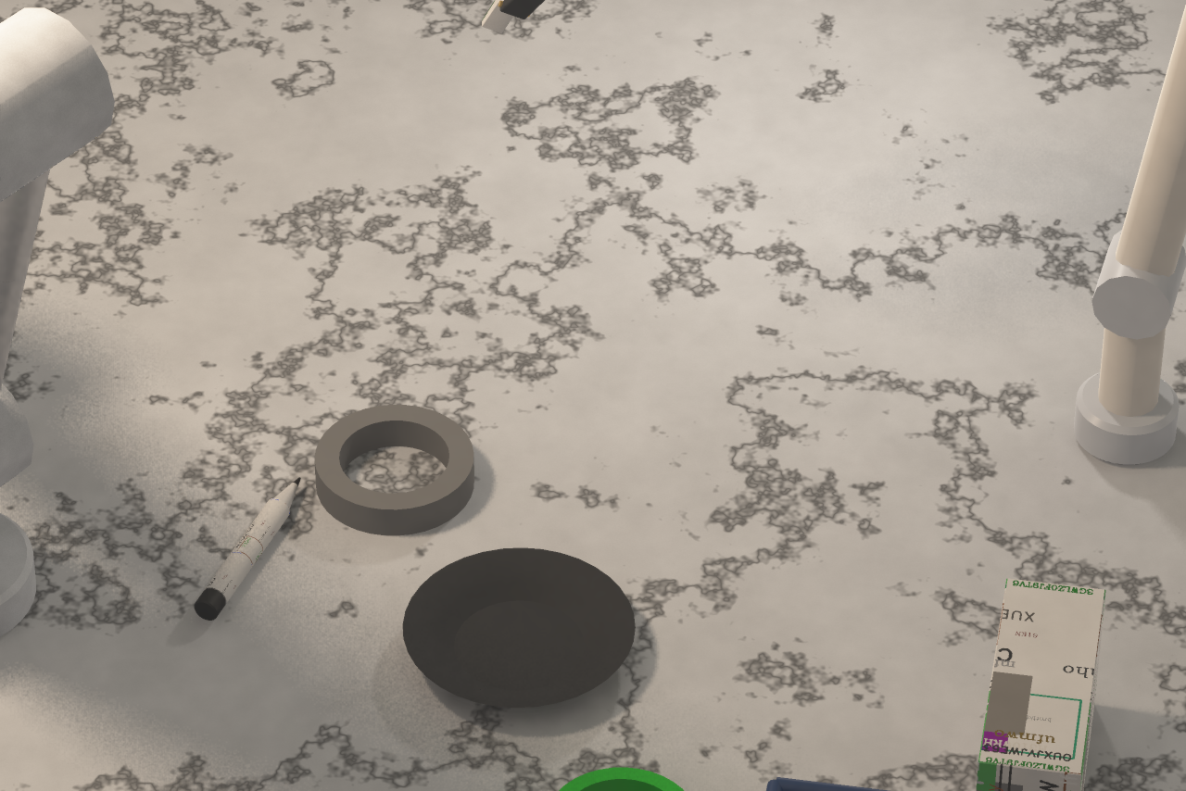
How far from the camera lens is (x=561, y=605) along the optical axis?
3228 millimetres

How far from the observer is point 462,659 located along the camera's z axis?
319.0 cm

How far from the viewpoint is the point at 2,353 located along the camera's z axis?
3048 mm

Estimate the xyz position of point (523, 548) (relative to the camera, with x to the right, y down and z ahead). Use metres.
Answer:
(-0.047, 0.104, 3.248)

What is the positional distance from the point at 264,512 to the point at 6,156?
0.506m

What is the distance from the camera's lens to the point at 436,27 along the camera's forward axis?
3.734 meters

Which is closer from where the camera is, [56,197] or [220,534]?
[220,534]

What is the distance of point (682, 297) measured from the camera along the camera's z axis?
11.431 ft

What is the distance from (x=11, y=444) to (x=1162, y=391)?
80.4cm

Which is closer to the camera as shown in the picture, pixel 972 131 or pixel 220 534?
pixel 220 534

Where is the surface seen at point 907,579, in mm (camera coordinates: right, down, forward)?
(213, 124, 3257)

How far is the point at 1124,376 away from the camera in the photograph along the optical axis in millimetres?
3310

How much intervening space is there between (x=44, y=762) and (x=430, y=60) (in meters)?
0.796

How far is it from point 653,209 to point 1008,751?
0.711 m

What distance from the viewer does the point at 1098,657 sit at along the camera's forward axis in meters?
3.103

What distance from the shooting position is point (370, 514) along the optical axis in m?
3.279
